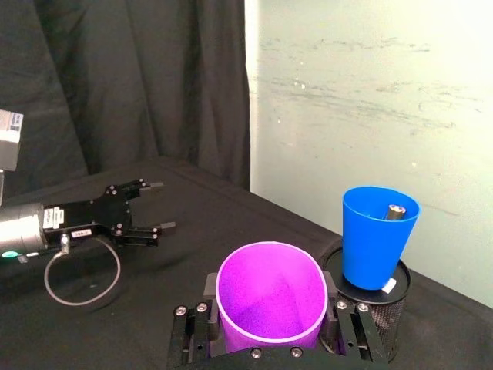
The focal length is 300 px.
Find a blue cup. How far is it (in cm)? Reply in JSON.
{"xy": [373, 240], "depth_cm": 24.9}
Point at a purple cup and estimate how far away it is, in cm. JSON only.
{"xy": [271, 288], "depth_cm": 17.1}
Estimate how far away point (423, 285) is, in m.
0.414
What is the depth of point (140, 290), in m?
0.424
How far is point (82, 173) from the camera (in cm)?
77.7
